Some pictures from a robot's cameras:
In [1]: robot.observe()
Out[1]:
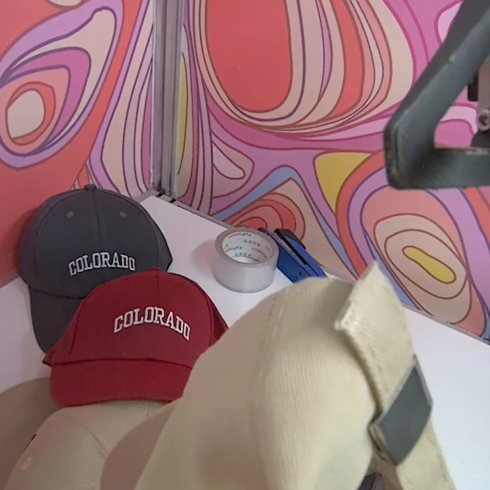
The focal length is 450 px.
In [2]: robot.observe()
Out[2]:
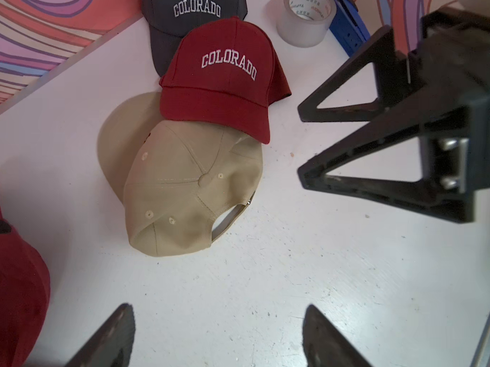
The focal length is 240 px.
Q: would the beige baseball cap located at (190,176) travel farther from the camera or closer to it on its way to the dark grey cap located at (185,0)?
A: Farther
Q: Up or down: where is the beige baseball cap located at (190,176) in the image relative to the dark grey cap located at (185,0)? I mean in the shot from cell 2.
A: Down
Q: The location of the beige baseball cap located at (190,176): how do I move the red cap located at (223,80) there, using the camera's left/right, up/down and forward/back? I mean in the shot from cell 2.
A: 3.9 cm left, 12.3 cm down and 6.4 cm back
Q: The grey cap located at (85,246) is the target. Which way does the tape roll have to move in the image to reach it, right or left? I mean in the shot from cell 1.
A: Left
